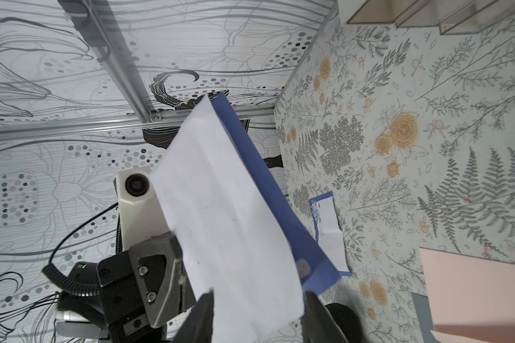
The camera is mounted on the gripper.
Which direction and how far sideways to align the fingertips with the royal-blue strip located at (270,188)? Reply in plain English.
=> Centering the tool tip on the royal-blue strip located at (270,188) calls for a sideways translation of 0.6 cm right.
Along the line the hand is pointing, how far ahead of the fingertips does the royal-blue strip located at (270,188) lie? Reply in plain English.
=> In the pointing direction, the distance still to close between the jaws and the royal-blue strip located at (270,188) is 4.0 cm.
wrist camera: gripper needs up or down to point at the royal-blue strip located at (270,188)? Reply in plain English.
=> To point right at the royal-blue strip located at (270,188), the image-frame shift for the gripper is up.
